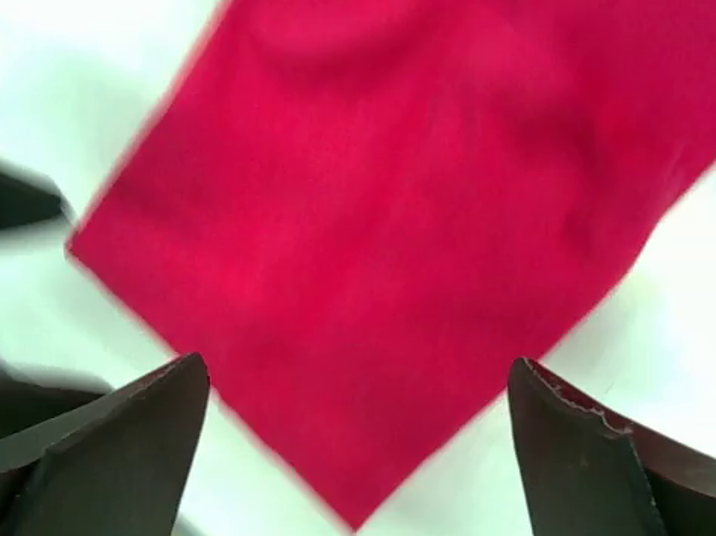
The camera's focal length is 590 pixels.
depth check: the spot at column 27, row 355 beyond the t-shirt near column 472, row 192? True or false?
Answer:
True
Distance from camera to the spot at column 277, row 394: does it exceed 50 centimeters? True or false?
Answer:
False
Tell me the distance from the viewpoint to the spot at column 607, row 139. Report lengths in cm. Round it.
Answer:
23 centimeters
